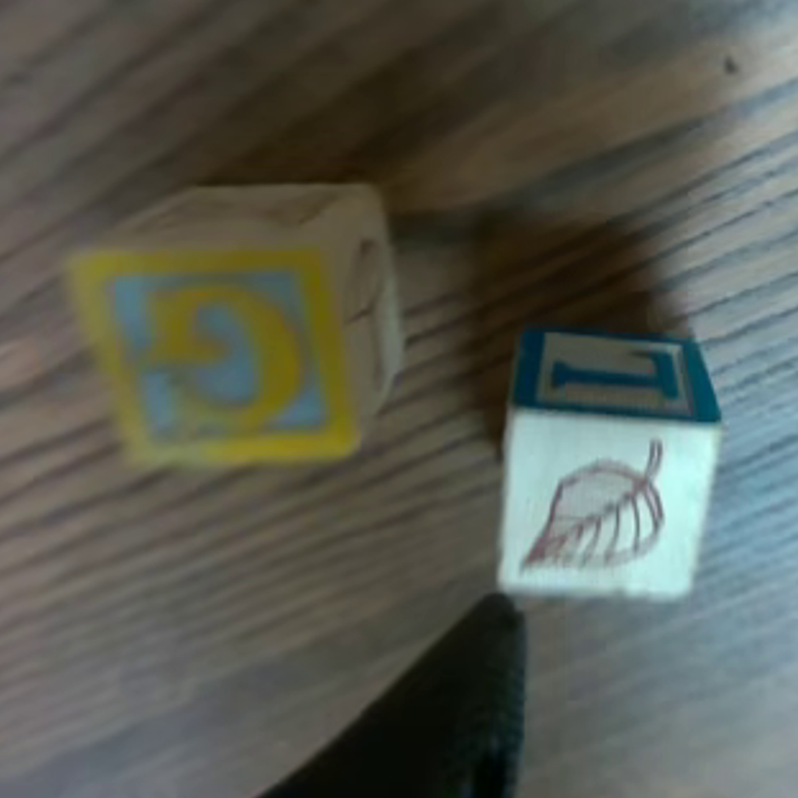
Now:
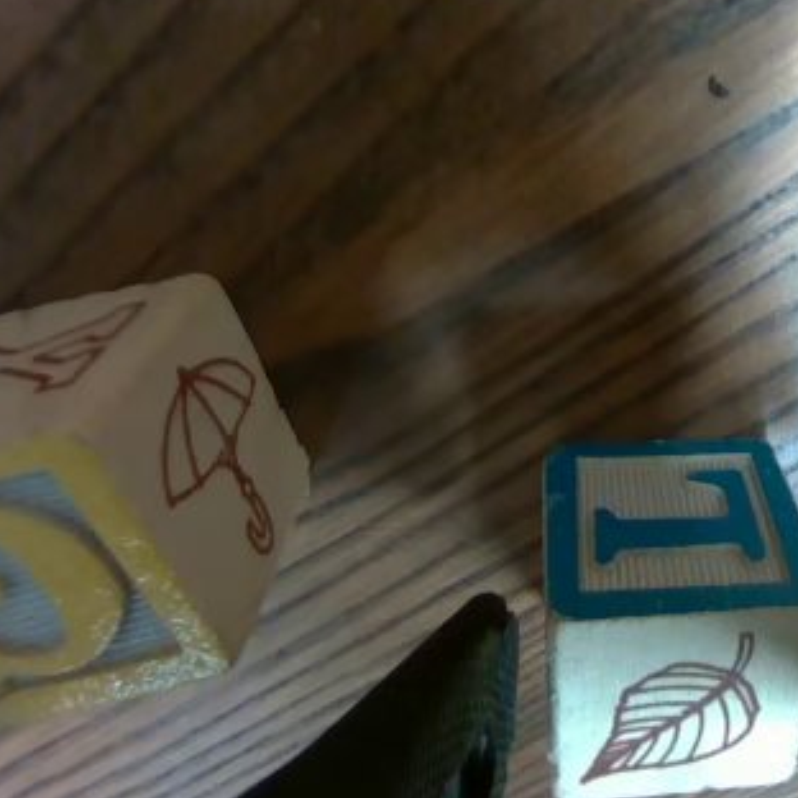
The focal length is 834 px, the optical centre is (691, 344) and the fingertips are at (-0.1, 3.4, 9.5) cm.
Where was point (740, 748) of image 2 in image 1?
[647, 552]
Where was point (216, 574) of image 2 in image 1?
[351, 387]
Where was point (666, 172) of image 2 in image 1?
[684, 122]
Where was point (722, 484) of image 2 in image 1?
[654, 359]
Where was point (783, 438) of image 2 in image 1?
[744, 353]
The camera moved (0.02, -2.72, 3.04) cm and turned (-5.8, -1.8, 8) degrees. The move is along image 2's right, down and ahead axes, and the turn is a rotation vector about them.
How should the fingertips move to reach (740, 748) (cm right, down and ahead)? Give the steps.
Same point in image 1: (647, 552)
Lens distortion: small
Corrected for the turn = (647, 552) rotated by (5.8, 1.8, -8) degrees = (697, 467)
Shift in y = 467 - 748 = -281 px
Pixels from centre = 467 - 344 = 123 px
Depth = (focal length * move down - pixels from centre * move ahead) / shift = (834 * (-2.72) - 123 * 3.04) / (-281) = (-2268.48 - 373.92) / (-281) = -2642.4 / (-281) = 9.4 cm
Right of the camera = (x - centre x) * depth / focal length = (740 - 691) * 9.4 / 834 = 0.6 cm
Down from the camera = (y - centre y) * depth / focal length = (748 - 344) * 9.4 / 834 = 4.6 cm
From the fingertips = (right, down, depth) - fingertips = (0.6, 4.6, 9.4) - (-0.1, 3.4, 9.5) = (0.7, 1.2, -0.1) cm
Would the fingertips close on that exact spot? maybe
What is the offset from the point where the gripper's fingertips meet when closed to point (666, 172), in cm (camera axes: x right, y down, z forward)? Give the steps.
Same point in image 1: (684, 122)
Lens distortion: small
Corrected for the turn = (684, 122) rotated by (5.8, 1.8, -8) degrees = (672, 31)
Shift in y = 31 - 172 = -141 px
Pixels from centre = 31 - 344 = -313 px
Depth = (focal length * move down - pixels from centre * move ahead) / shift = (834 * (-2.72) - (-313) * 3.04) / (-141) = (-2268.48 - (-951.52)) / (-141) = -1316.96 / (-141) = 9.3 cm
Right of the camera = (x - centre x) * depth / focal length = (666 - 691) * 9.3 / 834 = -0.3 cm
Down from the camera = (y - centre y) * depth / focal length = (172 - 344) * 9.3 / 834 = -1.9 cm
From the fingertips = (right, down, depth) - fingertips = (-0.3, -1.9, 9.3) - (-0.1, 3.4, 9.5) = (-0.2, -5.3, -0.2) cm
Would the fingertips close on that exact spot? no
